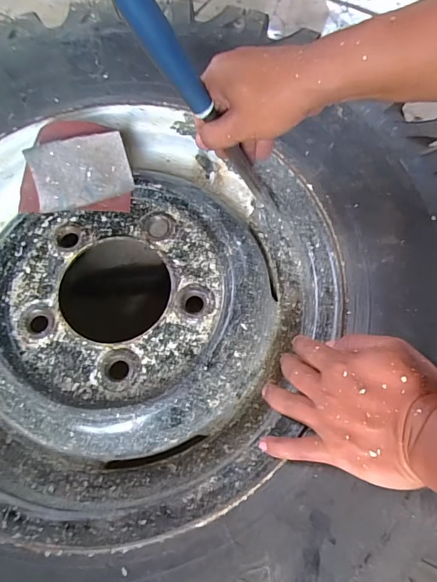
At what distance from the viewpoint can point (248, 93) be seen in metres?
0.296

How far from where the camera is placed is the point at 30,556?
0.296 meters

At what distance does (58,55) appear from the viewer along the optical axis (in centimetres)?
45.4

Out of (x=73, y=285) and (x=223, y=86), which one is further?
(x=73, y=285)

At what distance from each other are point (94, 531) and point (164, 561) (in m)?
0.063

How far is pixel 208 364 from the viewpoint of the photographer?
36.1 centimetres

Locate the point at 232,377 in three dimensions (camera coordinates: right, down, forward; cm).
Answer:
(1.3, 8.1, 37.1)

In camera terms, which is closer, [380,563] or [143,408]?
[380,563]

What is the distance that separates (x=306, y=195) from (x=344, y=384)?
0.211 meters

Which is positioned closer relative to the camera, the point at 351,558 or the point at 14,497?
the point at 351,558

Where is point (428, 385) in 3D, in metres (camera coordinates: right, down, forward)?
(0.147, 0.066, 0.278)

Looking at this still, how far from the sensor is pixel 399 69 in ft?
0.843

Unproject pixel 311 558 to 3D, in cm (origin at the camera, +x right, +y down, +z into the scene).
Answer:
(6.4, 18.4, 27.2)

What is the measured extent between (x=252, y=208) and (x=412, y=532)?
0.337 metres

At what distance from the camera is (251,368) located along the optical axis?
0.391 meters

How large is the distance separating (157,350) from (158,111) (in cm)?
27.8

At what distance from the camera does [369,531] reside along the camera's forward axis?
10.85 inches

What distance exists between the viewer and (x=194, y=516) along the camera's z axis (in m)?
0.312

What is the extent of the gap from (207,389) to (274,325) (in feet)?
0.345

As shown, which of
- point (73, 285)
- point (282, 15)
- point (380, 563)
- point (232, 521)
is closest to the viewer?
point (380, 563)

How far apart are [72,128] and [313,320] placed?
1.071 ft

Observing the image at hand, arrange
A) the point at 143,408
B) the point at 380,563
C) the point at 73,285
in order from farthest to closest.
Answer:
the point at 73,285 → the point at 143,408 → the point at 380,563

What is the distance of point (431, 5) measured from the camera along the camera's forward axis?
0.243m
